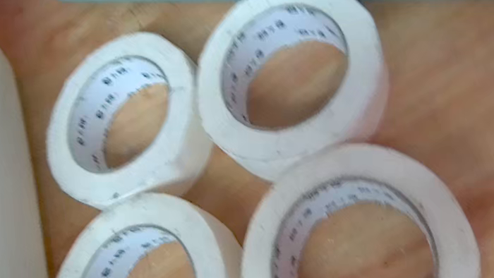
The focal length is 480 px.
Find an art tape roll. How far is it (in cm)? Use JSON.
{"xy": [286, 14], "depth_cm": 30.7}
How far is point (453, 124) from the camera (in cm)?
27.5
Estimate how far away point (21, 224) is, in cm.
31.4
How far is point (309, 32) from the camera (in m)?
0.320
